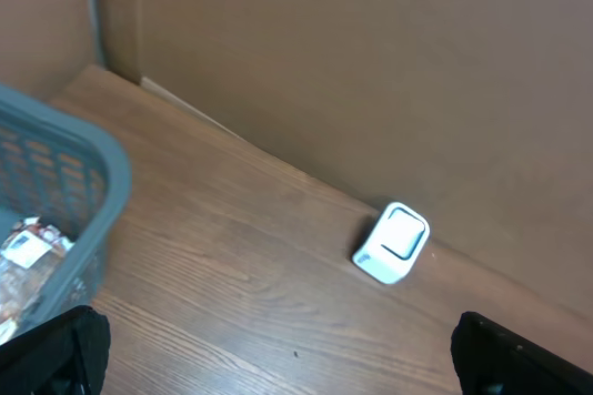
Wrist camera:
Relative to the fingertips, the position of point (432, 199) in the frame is higher.
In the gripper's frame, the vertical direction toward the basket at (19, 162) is down.
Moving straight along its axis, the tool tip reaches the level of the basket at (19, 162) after 30.2 centimetres.
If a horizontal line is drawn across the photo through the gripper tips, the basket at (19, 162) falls above it.
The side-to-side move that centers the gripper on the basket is 28.4 centimetres left.
